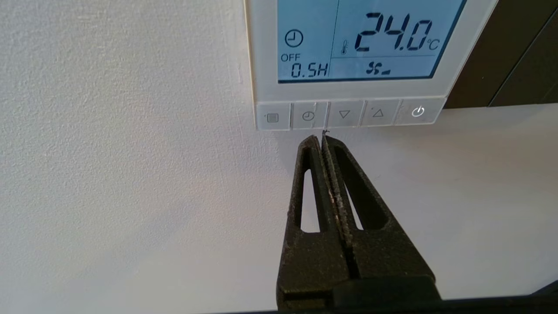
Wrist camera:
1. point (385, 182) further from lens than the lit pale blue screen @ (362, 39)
yes
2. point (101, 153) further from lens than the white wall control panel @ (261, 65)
yes
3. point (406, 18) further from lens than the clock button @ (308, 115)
no
